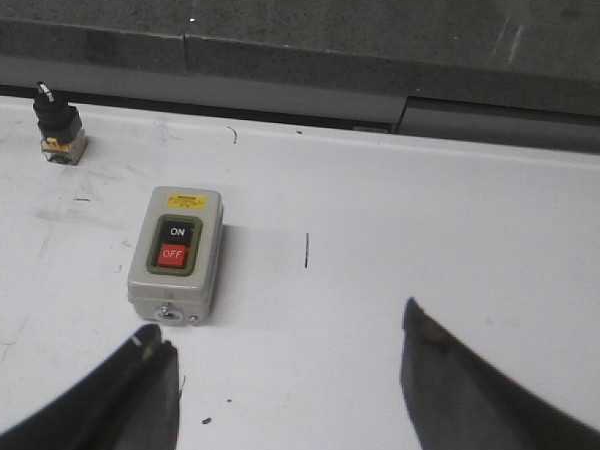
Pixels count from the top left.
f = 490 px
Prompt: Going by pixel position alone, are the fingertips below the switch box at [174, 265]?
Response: Yes.

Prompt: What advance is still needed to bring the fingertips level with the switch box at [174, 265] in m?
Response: 0.215 metres.

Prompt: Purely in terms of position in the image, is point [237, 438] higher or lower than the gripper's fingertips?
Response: Lower.

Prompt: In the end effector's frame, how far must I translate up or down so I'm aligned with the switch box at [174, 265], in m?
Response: 0.080 metres down.

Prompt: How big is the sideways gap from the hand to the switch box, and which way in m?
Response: 0.077 metres left.

